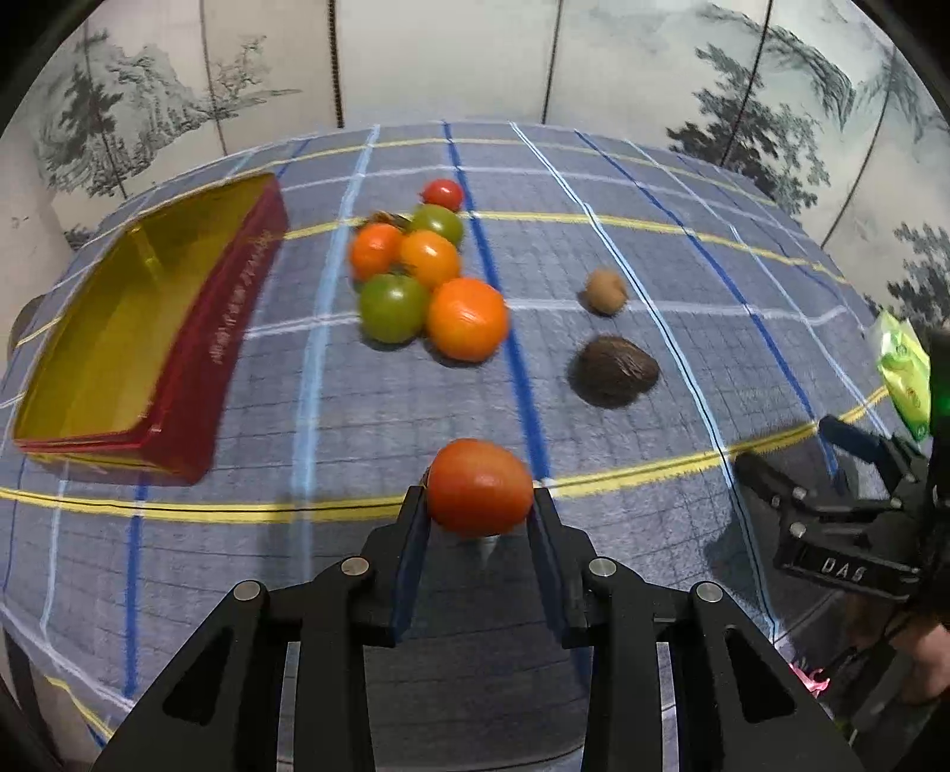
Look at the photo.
Question: When the small tan fruit @ 606,291 is moved over to the red-orange tomato @ 480,486, does it end up farther from the camera or closer to it?
Answer: Closer.

Question: Is the dark brown fruit @ 615,372 positioned nearer to the camera than the red-orange tomato @ 480,486, or farther away from it? Answer with closer or farther.
Answer: Farther.

Question: With the gripper fingers opening to 0.02 m, is the red-orange tomato @ 480,486 too wide to fit between them?
Answer: Yep.

Question: For the small red tomato @ 443,193 to reach the dark brown fruit @ 615,372, which depth direction relative to the camera is needed: farther or closer?
Answer: Closer.

Question: For the small tan fruit @ 606,291, the stationary target, which direction must the small red tomato @ 443,193 be moved horizontally in the image?
Answer: Right.

Question: Would a person carrying the small red tomato @ 443,193 over to the dark brown fruit @ 615,372 have to move it toward the right or the left side of the photo?
Answer: Right.

Question: The small red tomato @ 443,193 stays where it is. Does the red-orange tomato @ 480,486 need to move up or down in the image to get there?
Answer: Up.

Question: The small red tomato @ 443,193 is the goal: which vertical direction on screen gets the dark brown fruit @ 615,372 there?
Answer: Up.

